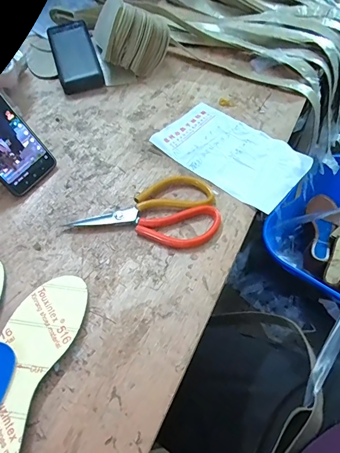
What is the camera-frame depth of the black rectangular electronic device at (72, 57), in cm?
62.7
